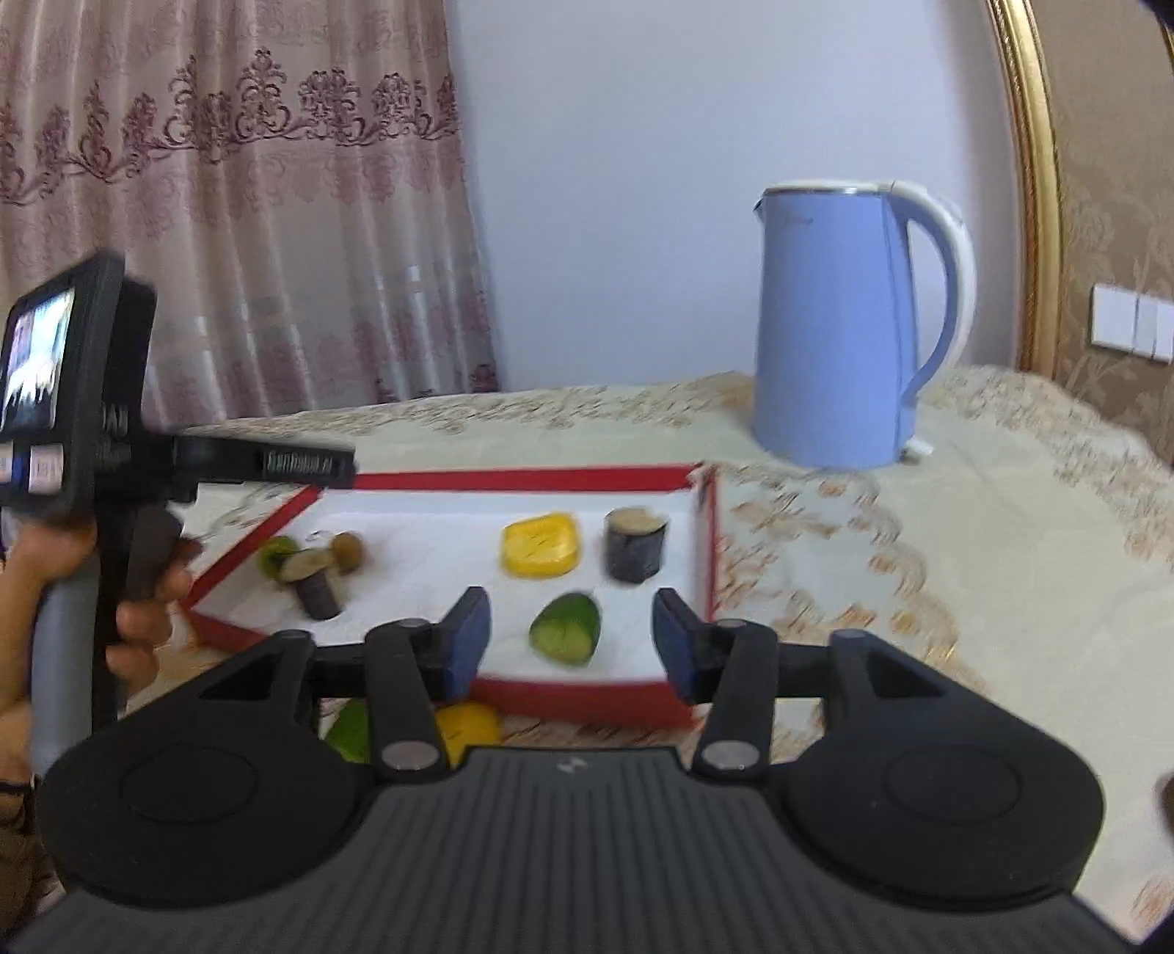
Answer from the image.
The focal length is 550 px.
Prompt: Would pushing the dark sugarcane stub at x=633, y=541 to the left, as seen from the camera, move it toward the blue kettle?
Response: no

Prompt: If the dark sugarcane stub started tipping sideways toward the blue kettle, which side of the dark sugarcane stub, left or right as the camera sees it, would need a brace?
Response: right

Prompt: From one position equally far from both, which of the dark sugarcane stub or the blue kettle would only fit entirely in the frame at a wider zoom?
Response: the blue kettle

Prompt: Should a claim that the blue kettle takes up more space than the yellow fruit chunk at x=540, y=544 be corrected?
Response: no

